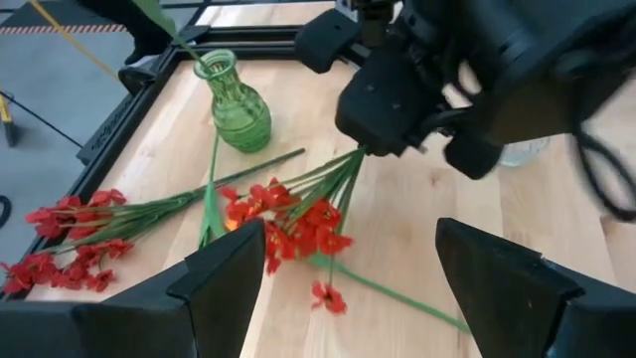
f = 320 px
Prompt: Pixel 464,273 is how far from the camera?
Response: Approx. 8.8 centimetres

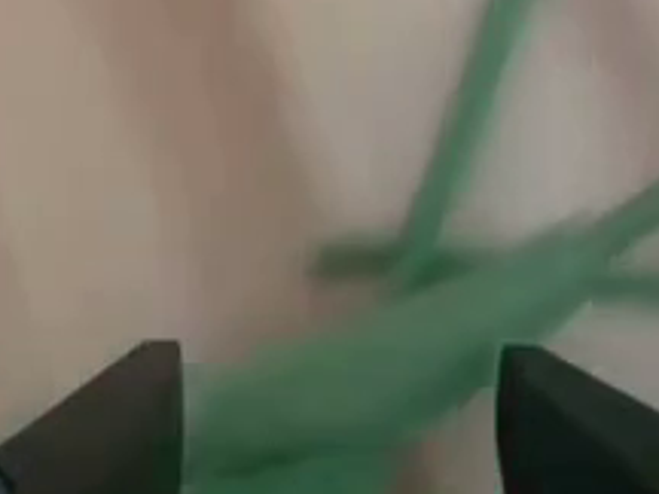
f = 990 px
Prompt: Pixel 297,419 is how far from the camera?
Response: Approx. 12.8 centimetres

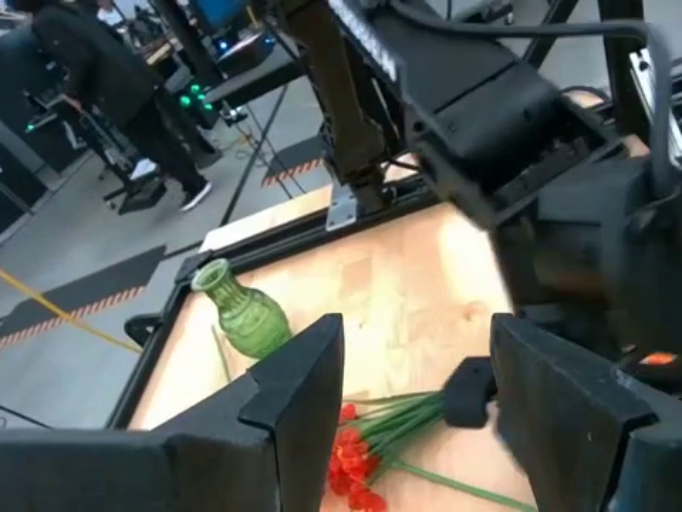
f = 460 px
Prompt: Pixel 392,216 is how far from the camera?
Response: Approx. 67.9 centimetres

